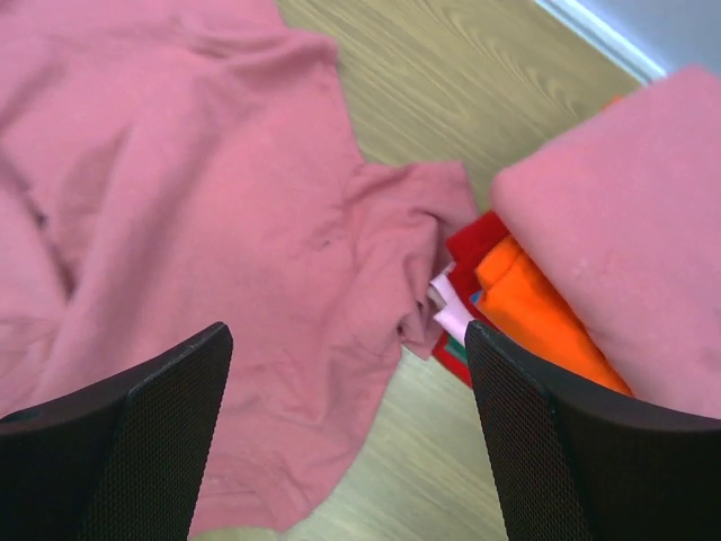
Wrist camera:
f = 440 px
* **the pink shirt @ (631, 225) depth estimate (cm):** 23
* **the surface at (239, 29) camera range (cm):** 39
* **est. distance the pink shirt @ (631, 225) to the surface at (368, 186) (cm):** 21
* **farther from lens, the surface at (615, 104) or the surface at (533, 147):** surface at (533, 147)
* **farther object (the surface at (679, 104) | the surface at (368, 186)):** surface at (368, 186)
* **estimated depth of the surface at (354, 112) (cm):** 39
